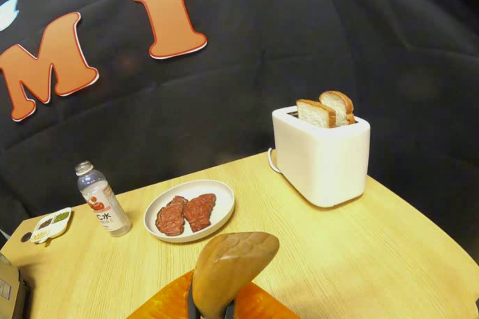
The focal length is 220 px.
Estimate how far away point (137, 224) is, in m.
0.477
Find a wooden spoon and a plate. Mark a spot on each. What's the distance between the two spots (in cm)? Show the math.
Wooden spoon: pixel (236, 256), depth: about 8.5 cm
Plate: pixel (198, 187), depth: about 52.2 cm
Offset in the image plane: about 3.6 cm
Depth offset = 52.2 - 8.5 = 43.7 cm
Total distance = sqrt(offset in the image plane^2 + depth offset^2) = sqrt(3.6^2 + 43.7^2) = 43.8 cm
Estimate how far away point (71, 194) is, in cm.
69.1
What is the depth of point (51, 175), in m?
0.647
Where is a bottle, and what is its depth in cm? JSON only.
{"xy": [93, 187], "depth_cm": 40.8}
